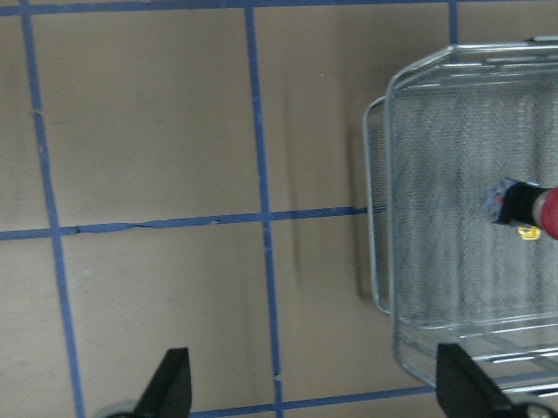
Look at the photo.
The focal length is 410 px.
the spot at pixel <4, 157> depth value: 17.4 in
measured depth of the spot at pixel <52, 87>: 17.2 in
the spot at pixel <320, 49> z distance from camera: 18.0 in
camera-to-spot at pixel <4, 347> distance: 18.4 in
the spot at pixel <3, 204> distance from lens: 17.7 in
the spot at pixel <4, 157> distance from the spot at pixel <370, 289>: 17.5 in
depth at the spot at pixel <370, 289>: 19.6 in
